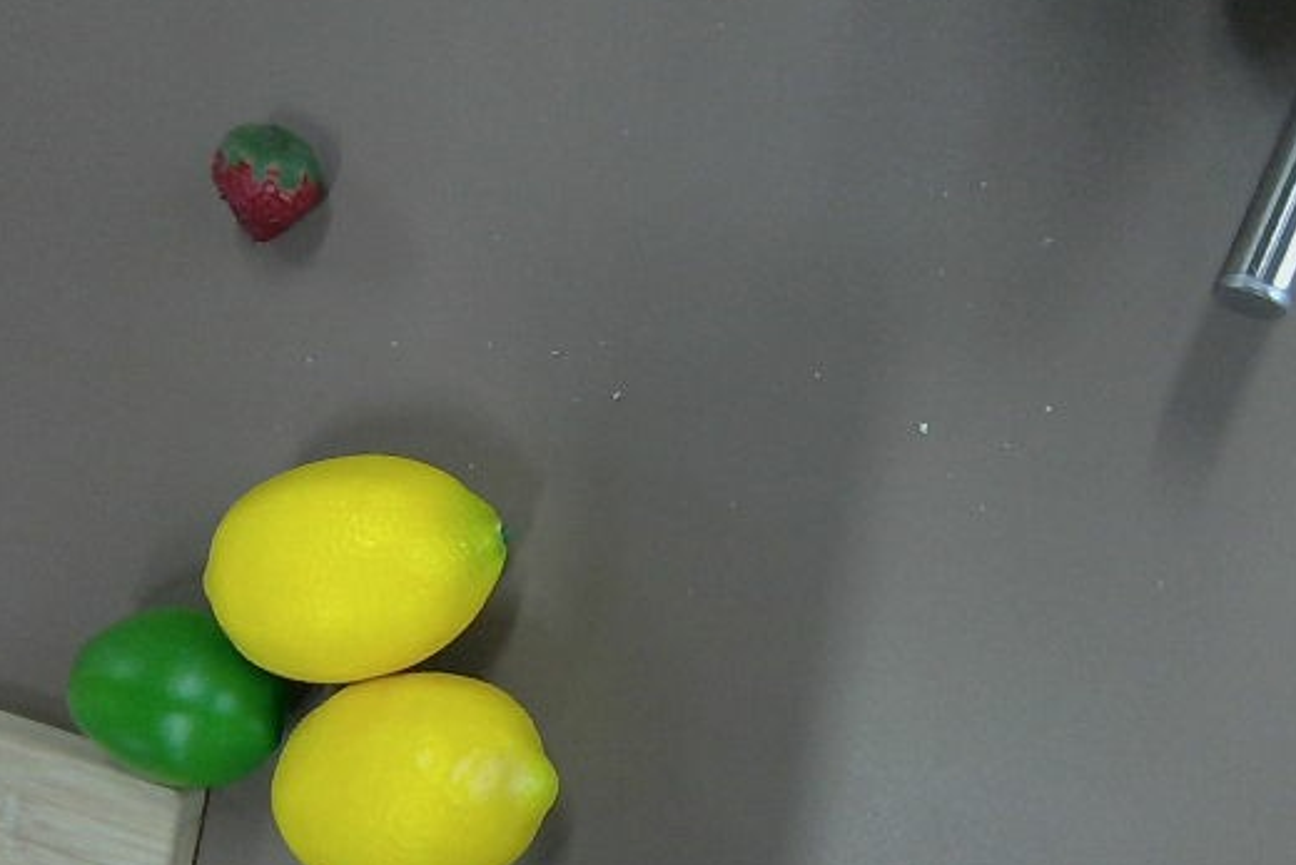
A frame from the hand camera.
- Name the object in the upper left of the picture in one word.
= Strawberry
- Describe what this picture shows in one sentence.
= A gray surface holds two yellow lemons, a green fruit, a small strawberry, part of a light wooden object in the lower left corner and a shiny metal cylinder at the right edge.
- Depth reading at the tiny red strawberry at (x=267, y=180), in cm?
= 35.6
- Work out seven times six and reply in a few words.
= It is forty-two.
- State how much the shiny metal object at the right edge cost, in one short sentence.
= I can't tell its price from the photo.
